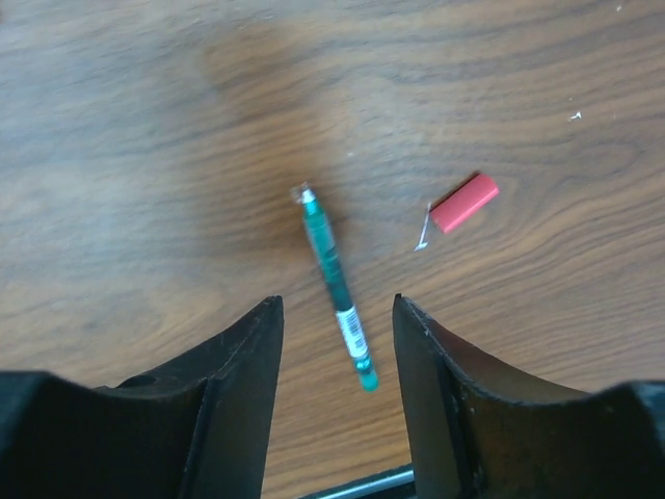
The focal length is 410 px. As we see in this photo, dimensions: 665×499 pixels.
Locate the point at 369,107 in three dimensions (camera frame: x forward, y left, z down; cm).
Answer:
(16.3, -1.1, -5.9)

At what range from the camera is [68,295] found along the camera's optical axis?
0.579ft

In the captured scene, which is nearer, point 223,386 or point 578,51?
point 223,386

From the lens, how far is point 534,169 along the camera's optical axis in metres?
0.190

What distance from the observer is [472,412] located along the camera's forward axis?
0.197ft

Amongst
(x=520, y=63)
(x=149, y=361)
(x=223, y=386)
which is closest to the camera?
(x=223, y=386)

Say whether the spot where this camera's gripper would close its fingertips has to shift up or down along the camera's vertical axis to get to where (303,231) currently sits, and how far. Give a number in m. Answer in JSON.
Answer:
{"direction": "up", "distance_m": 0.029}

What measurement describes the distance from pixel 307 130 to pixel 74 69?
8.3 centimetres

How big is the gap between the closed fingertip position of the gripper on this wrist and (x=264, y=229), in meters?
0.053

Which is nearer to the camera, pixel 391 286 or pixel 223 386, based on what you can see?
pixel 223 386

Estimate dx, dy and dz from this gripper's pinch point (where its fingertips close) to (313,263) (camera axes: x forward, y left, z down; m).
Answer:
(0.042, 0.011, -0.014)

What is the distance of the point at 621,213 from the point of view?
21.2 centimetres

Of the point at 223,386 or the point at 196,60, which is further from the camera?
the point at 196,60

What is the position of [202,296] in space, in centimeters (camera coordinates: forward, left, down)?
(18.9, 6.4, 1.9)

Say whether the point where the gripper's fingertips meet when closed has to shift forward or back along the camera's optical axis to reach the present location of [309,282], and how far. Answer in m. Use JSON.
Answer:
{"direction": "forward", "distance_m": 0.046}

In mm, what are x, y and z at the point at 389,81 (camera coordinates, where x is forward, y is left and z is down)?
(160, -19, -68)

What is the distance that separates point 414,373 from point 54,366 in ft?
0.585

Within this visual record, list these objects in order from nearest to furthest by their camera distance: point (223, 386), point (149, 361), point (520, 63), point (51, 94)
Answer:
1. point (223, 386)
2. point (51, 94)
3. point (520, 63)
4. point (149, 361)

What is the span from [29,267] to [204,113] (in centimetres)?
9.8

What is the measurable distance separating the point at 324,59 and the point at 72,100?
0.091 m

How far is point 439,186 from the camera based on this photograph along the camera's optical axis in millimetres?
185

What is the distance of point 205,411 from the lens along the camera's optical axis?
6.4cm

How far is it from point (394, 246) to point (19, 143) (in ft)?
0.507

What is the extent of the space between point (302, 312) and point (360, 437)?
0.345 feet

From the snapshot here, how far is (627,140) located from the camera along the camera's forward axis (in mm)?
192

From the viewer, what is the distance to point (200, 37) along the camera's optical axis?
0.141m

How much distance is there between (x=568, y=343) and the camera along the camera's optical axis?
251 mm
